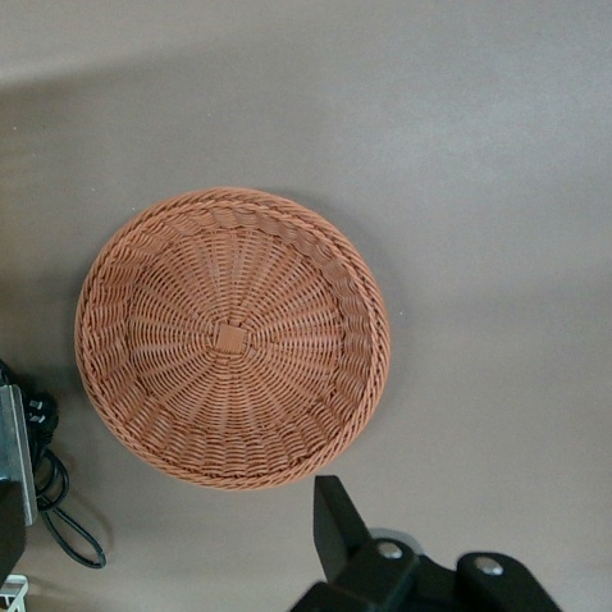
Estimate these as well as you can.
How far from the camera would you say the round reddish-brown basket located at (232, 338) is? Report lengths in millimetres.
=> About 494 mm from the camera.
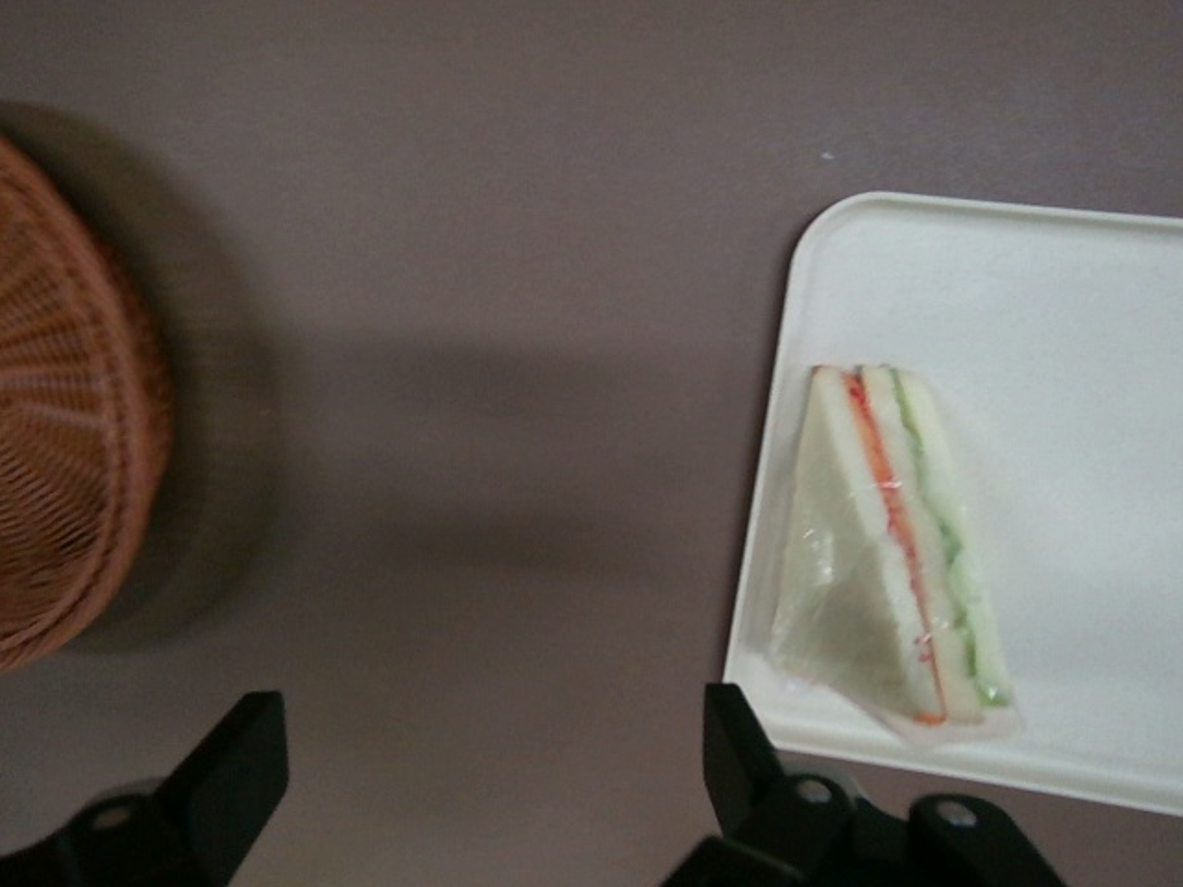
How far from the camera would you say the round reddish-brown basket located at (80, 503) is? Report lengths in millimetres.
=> About 377 mm from the camera.
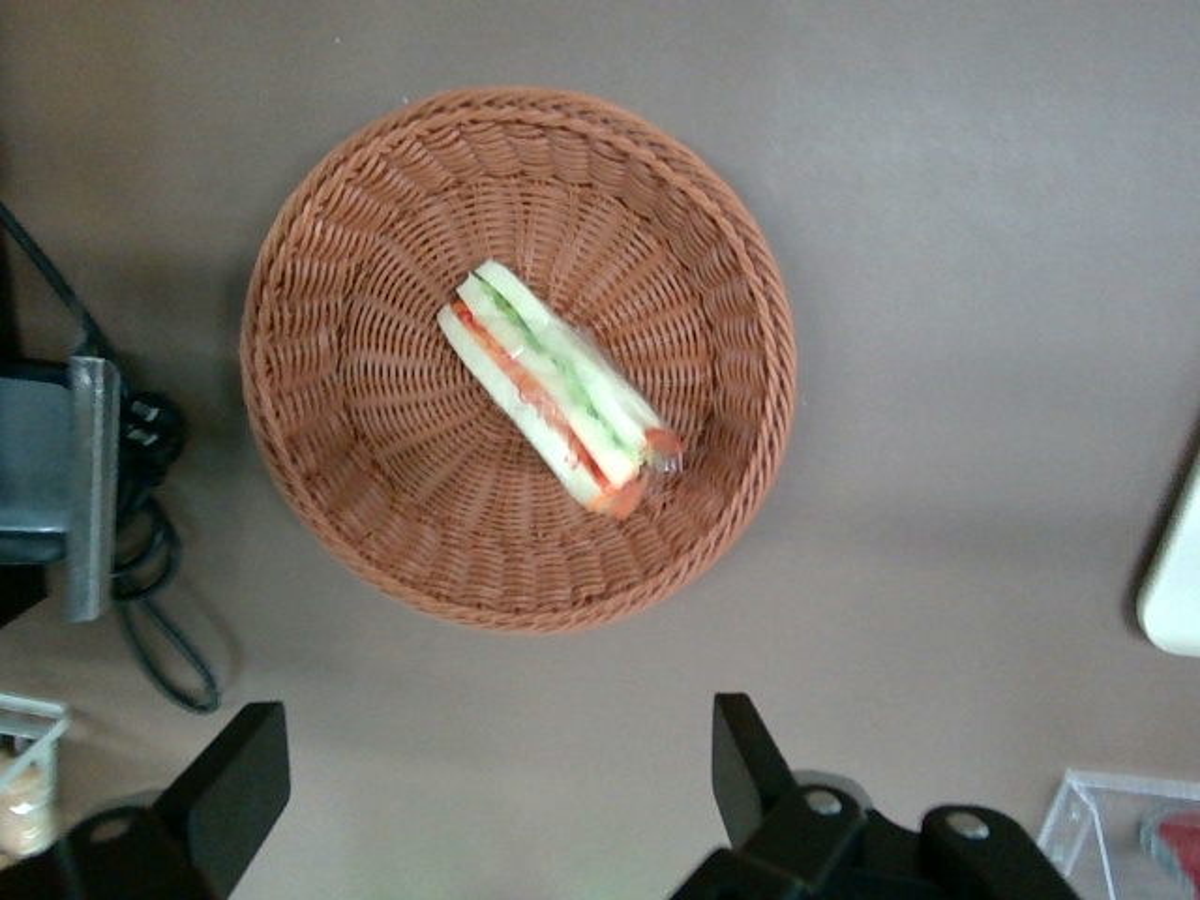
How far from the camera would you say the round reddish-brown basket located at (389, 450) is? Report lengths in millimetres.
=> About 439 mm from the camera.
